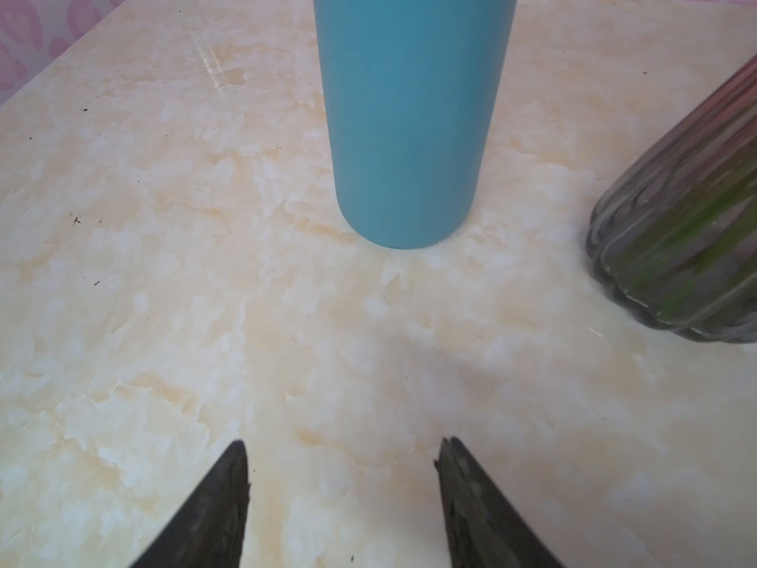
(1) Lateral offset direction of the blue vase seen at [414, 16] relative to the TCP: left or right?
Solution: That's right.
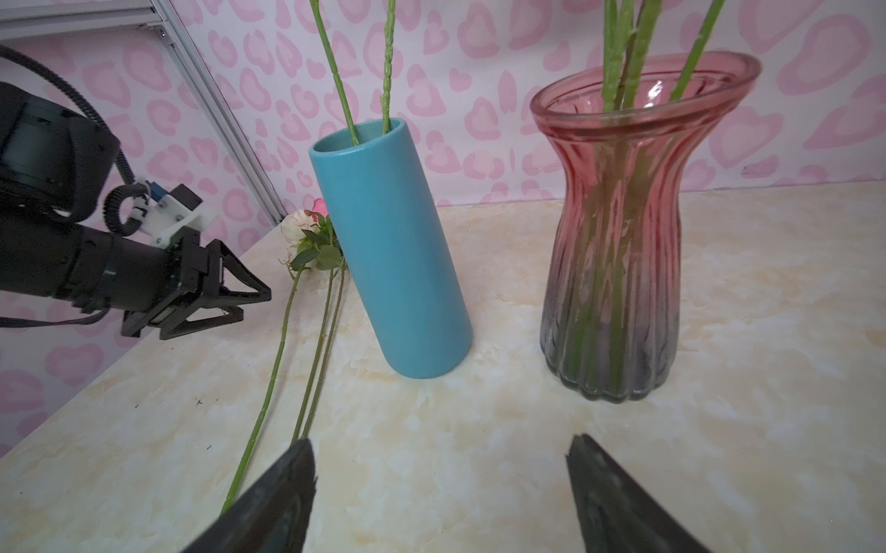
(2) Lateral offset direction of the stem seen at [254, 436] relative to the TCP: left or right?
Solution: That's left.
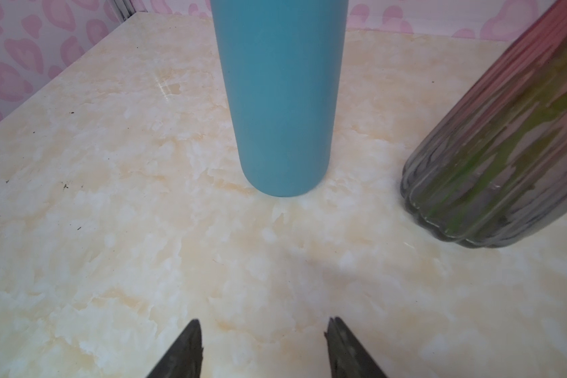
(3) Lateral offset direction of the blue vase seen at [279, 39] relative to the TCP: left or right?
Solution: That's right.
